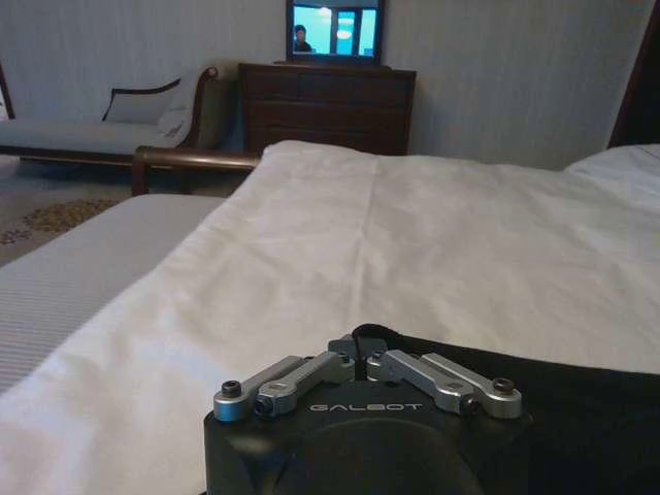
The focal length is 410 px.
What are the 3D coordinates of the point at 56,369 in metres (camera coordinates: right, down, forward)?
(-0.242, 0.103, 0.355)

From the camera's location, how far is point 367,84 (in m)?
2.579

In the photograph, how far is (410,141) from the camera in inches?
124.60

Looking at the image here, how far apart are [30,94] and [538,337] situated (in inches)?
161.78

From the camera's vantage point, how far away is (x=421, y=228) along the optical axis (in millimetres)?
702

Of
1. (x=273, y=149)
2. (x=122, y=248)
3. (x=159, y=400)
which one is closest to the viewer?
(x=159, y=400)

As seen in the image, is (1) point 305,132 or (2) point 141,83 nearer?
(1) point 305,132

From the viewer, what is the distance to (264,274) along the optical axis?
531 millimetres

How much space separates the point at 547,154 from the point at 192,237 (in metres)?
3.180

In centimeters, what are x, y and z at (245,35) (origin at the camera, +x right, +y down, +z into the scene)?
(-62.4, -159.3, 296.9)

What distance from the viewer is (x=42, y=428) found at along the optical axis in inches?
11.68

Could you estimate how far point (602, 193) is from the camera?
104.5 centimetres

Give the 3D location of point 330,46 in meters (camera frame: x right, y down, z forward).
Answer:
(-0.003, -1.489, 2.932)

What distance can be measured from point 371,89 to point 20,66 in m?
2.801

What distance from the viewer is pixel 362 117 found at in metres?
2.668

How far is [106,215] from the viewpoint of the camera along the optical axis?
1.192m

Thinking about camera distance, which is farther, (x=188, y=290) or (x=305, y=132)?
(x=305, y=132)

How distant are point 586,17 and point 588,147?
896 mm

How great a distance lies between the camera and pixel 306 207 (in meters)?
0.771

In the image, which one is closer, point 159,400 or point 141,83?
point 159,400

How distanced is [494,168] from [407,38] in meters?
2.092

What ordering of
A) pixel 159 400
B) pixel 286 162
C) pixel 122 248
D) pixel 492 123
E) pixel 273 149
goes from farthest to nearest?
pixel 492 123, pixel 273 149, pixel 286 162, pixel 122 248, pixel 159 400

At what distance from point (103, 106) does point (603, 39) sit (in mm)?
3761
